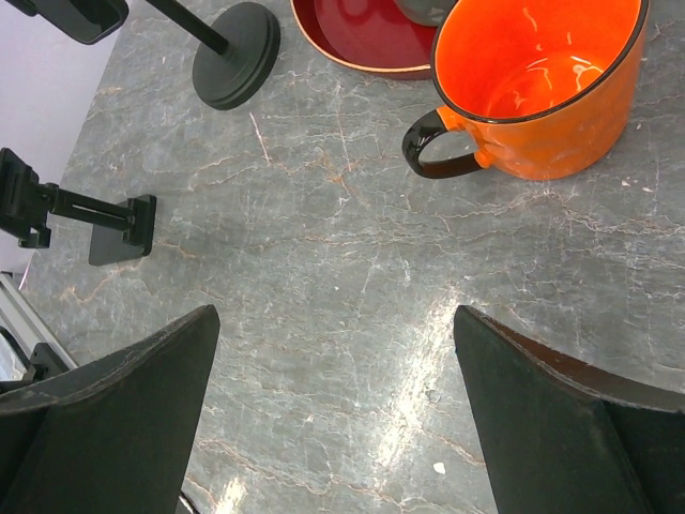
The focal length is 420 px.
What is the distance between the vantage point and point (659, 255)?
8.34 inches

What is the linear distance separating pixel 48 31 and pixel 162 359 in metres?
0.71

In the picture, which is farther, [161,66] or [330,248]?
[161,66]

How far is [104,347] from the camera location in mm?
461

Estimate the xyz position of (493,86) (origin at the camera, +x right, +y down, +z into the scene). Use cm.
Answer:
(9.3, -10.4, 25.3)

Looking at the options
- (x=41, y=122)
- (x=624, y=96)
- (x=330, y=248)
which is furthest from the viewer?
(x=41, y=122)

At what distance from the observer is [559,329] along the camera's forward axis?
0.753 ft

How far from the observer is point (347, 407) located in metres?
0.29

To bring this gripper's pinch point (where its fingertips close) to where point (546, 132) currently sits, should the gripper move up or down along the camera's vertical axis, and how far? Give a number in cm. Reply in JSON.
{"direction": "up", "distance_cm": 7.7}

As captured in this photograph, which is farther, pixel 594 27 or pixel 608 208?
pixel 608 208

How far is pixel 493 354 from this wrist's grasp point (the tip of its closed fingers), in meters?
0.06

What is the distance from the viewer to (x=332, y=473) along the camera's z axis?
28.5 centimetres

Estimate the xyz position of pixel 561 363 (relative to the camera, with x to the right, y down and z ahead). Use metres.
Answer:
(0.049, 0.023, 0.092)

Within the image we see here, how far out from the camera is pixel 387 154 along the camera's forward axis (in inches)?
12.26

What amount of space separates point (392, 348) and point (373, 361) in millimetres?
17

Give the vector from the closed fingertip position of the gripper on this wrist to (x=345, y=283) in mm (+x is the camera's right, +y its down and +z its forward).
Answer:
(5, -2, 161)

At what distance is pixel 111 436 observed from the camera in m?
0.08

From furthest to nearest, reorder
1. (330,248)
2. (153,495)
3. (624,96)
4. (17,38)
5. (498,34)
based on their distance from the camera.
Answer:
(17,38)
(330,248)
(498,34)
(624,96)
(153,495)

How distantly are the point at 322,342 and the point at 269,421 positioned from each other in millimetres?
77

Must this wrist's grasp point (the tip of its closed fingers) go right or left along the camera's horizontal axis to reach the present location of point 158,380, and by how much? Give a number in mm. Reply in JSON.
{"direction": "left", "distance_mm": 42}

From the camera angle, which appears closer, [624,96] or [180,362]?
[180,362]

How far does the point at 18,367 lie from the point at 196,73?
433mm

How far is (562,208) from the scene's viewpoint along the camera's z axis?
24.1 centimetres

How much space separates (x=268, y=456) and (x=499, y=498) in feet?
0.80

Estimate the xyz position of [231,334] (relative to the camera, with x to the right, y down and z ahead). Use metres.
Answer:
(-0.094, 0.066, 0.361)

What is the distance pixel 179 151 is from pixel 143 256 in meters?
0.12

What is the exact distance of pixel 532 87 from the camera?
0.827 ft
